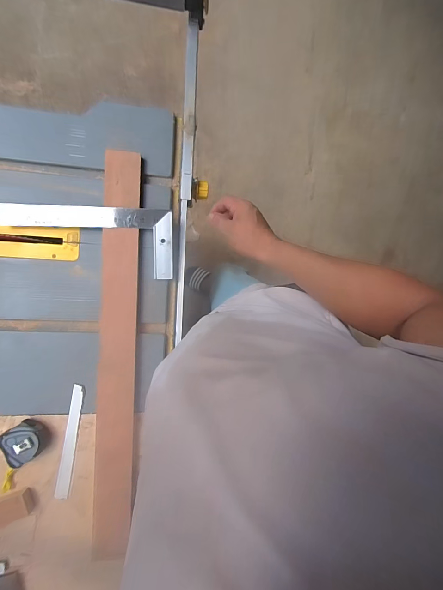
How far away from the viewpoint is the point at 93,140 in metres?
0.580

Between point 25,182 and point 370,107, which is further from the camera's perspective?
point 370,107

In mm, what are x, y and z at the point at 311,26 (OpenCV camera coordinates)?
(445, -1329, 1434)

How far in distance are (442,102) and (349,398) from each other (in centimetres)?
207.3

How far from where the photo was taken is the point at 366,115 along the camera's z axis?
4.838 feet

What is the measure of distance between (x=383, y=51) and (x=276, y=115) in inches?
27.61

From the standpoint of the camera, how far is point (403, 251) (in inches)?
58.21

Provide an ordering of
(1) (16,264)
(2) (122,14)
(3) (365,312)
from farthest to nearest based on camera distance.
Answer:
(2) (122,14), (1) (16,264), (3) (365,312)

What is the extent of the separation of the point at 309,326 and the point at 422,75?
187.9 centimetres

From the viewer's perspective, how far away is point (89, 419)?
0.551 metres

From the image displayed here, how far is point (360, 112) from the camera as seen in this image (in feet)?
4.831

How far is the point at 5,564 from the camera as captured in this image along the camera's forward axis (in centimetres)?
52.4

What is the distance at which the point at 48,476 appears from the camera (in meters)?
0.539

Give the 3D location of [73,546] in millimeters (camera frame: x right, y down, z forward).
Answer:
(-282, 479, 552)

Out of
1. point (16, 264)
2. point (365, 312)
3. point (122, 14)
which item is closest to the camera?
point (365, 312)

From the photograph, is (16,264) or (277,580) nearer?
(277,580)

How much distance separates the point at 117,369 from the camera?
21.60 inches

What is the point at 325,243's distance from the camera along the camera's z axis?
146.1 cm

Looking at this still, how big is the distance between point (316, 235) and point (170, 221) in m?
1.078

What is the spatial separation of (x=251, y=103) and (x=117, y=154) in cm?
107.4

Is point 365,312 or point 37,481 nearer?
point 365,312

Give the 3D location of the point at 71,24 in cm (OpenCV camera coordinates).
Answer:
(-72.2, -130.4, 139.5)

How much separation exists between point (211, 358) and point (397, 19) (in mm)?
2114
